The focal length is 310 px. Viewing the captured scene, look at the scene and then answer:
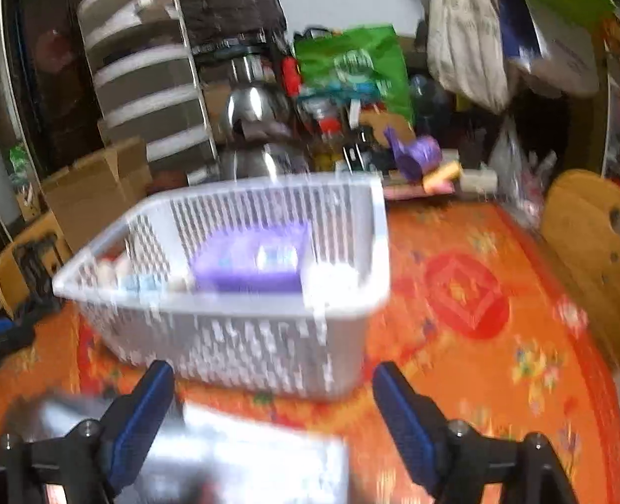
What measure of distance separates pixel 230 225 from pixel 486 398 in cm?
35.1

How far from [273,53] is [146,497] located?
3.692 ft

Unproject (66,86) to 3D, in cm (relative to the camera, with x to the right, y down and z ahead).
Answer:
(-97.9, -74.2, 84.1)

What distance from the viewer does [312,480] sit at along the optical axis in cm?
16.6

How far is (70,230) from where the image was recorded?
0.493 metres

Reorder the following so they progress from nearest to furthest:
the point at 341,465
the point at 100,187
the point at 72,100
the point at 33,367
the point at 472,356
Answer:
the point at 341,465
the point at 472,356
the point at 33,367
the point at 100,187
the point at 72,100

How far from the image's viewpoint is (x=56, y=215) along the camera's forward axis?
1.549 feet

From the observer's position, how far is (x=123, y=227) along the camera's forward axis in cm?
32.5

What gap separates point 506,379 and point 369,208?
0.222 metres

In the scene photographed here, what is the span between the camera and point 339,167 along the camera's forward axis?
576 mm

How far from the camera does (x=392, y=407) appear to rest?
93 mm

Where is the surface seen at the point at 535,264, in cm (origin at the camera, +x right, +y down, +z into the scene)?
(33.2, 0.9, 35.8)

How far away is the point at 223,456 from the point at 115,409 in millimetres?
153

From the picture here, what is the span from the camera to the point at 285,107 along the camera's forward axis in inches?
16.60

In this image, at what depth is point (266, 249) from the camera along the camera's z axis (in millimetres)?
301

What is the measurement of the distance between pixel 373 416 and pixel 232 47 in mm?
1050

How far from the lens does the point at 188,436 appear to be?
180mm

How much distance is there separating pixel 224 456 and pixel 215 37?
44.94 inches

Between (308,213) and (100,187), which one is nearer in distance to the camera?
(308,213)

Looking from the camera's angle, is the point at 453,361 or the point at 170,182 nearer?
the point at 453,361

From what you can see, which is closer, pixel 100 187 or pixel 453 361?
pixel 453 361

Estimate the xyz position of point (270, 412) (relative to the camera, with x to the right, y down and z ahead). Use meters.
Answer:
(-0.031, 0.137, 0.236)

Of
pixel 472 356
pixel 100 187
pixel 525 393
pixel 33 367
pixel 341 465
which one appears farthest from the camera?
pixel 100 187
